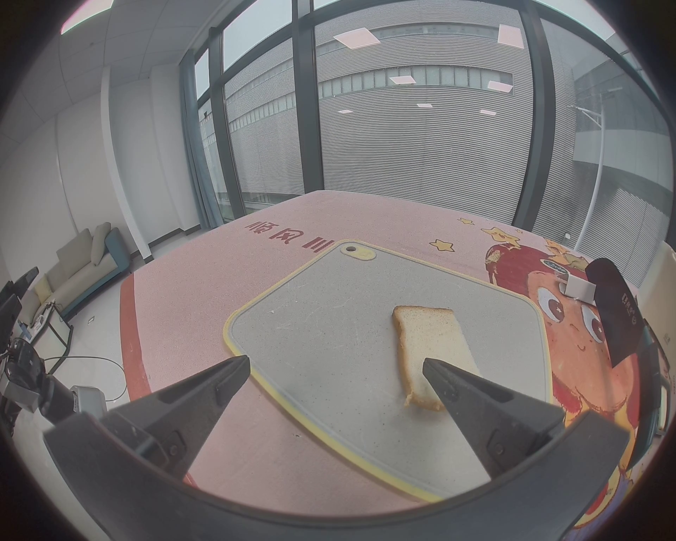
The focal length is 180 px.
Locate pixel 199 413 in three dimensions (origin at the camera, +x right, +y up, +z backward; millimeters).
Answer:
(-54, -56, -50)

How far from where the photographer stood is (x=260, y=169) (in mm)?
1753

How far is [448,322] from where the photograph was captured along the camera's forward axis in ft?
0.42

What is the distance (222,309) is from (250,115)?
2206 millimetres

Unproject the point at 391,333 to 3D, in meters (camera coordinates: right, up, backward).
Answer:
(0.041, -0.048, -0.134)

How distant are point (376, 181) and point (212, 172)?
8.890ft

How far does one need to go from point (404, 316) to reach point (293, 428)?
0.351ft

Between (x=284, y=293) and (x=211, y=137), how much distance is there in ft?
10.31

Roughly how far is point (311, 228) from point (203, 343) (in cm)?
24.7

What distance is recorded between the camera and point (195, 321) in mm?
150

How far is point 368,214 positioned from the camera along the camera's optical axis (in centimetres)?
37.0

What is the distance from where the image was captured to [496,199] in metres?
0.81

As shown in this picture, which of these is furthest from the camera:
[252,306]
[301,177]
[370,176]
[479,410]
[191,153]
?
[191,153]

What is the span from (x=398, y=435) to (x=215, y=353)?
0.460ft

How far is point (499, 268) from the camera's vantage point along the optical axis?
19.8 centimetres

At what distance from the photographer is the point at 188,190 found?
7.263 feet

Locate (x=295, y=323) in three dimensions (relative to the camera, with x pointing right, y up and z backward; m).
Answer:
(-0.035, -0.043, -0.147)

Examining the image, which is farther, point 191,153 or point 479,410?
point 191,153

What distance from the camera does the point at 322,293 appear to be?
0.577 feet

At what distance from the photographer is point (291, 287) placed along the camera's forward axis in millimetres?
185

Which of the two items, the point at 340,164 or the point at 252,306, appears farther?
the point at 340,164

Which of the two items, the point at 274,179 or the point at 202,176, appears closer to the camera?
the point at 274,179

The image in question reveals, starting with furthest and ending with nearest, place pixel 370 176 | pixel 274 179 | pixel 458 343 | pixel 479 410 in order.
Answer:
1. pixel 274 179
2. pixel 370 176
3. pixel 458 343
4. pixel 479 410
